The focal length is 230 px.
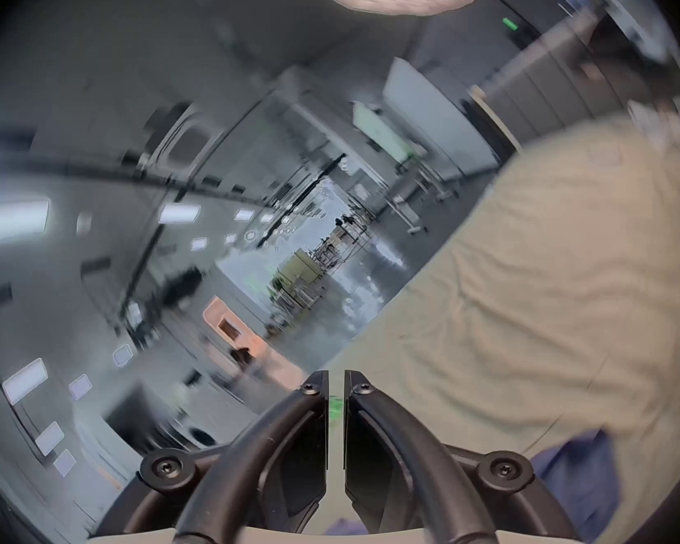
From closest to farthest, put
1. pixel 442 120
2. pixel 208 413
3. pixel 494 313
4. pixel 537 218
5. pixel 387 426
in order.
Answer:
pixel 387 426
pixel 494 313
pixel 537 218
pixel 208 413
pixel 442 120

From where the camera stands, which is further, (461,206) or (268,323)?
(268,323)

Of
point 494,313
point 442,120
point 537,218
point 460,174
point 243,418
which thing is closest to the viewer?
point 494,313

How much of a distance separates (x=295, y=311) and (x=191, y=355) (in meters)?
3.828

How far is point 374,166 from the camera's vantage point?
214.91 inches

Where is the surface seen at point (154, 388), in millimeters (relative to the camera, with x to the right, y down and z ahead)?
(-5133, 3244, 4628)

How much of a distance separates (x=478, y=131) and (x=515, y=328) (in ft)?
8.822

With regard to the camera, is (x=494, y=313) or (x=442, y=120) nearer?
(x=494, y=313)

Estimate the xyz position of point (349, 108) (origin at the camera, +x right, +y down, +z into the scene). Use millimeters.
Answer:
(253, -4249, 5166)

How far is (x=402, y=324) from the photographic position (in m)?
0.758

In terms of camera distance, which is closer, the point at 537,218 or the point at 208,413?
the point at 537,218

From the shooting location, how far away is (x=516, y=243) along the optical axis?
0.524 m

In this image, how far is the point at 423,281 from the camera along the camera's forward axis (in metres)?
0.867

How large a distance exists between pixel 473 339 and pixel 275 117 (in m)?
7.416

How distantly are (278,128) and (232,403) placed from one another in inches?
275.12

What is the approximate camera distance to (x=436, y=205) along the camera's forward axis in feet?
11.031

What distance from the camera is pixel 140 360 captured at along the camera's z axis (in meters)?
4.879

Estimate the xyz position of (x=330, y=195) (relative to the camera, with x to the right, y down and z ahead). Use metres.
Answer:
(-0.299, -2.343, 6.966)

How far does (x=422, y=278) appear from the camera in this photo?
0.898 m

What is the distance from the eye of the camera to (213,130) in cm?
278.1

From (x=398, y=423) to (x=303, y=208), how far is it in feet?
24.260

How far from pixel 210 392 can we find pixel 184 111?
10.944ft

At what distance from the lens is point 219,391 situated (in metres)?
2.182
